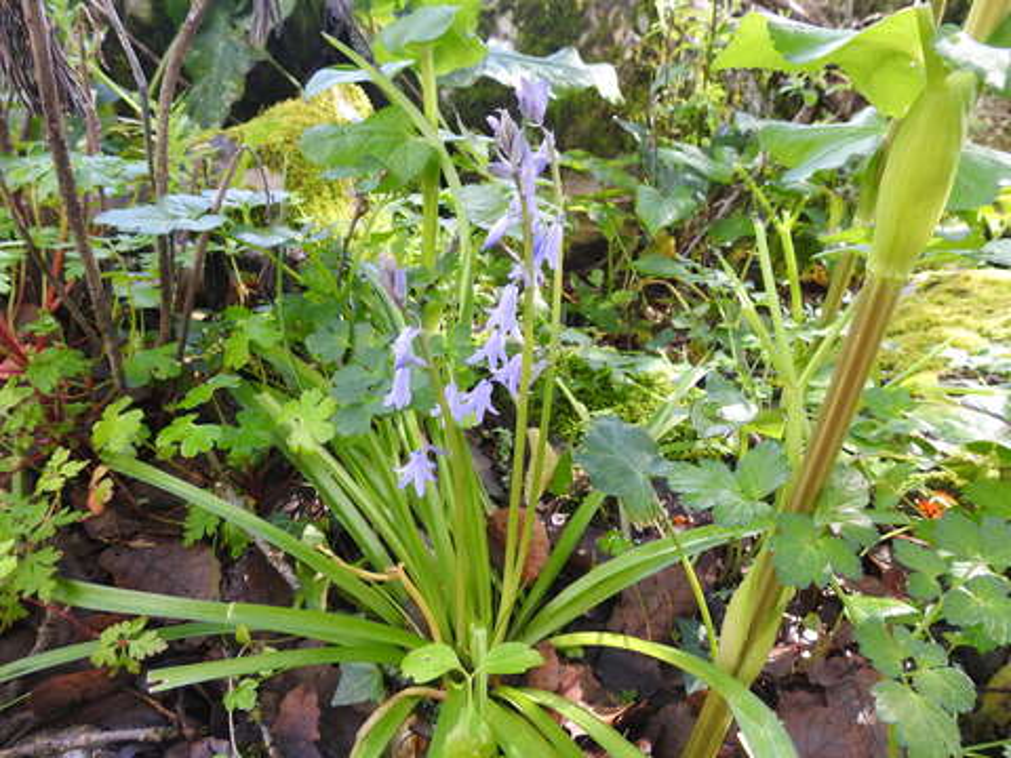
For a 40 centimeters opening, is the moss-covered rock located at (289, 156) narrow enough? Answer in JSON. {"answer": true}
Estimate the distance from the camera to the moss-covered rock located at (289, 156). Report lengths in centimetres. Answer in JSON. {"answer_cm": 107}
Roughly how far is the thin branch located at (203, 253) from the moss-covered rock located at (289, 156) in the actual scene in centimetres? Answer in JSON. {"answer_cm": 43}
